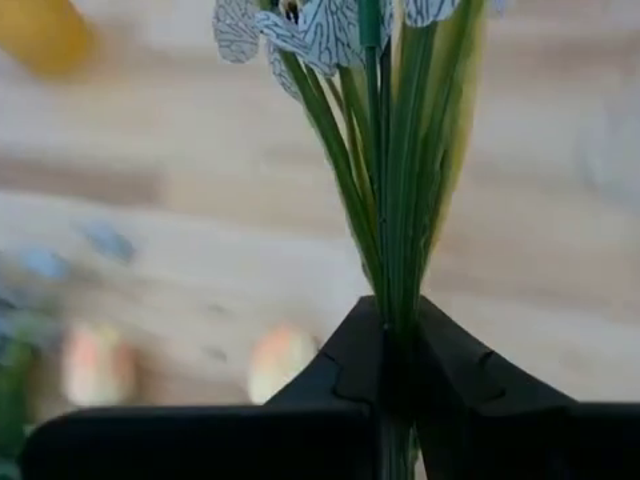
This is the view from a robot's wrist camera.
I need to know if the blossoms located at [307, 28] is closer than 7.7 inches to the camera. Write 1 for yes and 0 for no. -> 1
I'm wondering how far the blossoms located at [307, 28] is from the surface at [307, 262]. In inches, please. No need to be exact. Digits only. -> 8
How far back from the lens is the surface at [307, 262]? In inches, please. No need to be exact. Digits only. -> 11
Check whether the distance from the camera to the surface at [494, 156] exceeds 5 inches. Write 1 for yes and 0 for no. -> 1
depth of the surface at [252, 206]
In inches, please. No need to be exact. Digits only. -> 12
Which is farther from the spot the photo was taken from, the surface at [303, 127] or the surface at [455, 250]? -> surface at [303, 127]
